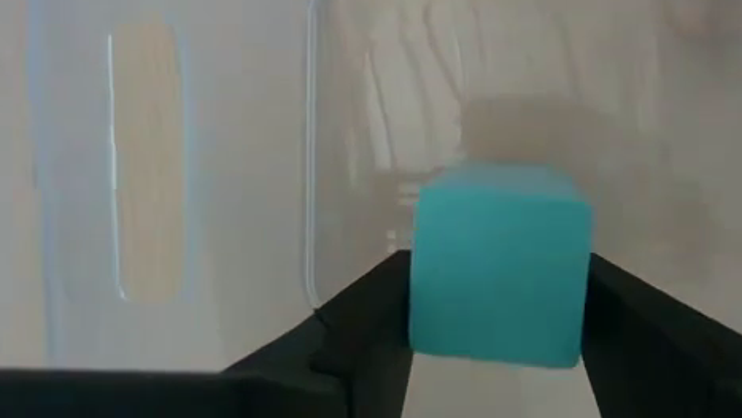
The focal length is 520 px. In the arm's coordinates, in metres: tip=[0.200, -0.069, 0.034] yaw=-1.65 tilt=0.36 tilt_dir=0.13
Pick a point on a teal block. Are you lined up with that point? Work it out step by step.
Teal block: at (502, 266)
Going straight down, the gripper lands at: (497, 277)
Gap right in the picture: about 0.001 m
Gap up in the picture: about 0.006 m
Picture right, in the arm's axes = (cos(yaw), sin(yaw)) = (cos(-1.65), sin(-1.65)) = (-0.079, -0.997)
Picture up, in the arm's axes = (-sin(yaw), cos(yaw)) = (0.997, -0.079)
Move = gap right * picture right + gap up * picture up = 0.001 * (-0.079, -0.997) + 0.006 * (0.997, -0.079) = (0.006, -0.001) m
Target = tip + move = (0.200, -0.069) + (0.006, -0.001) = (0.206, -0.070) m
Length of the move = sqrt(0.006^2 + (-0.001)^2) = 0.006 m
Lined up (within 0.02 m)? 0.006 < 0.02, so yes
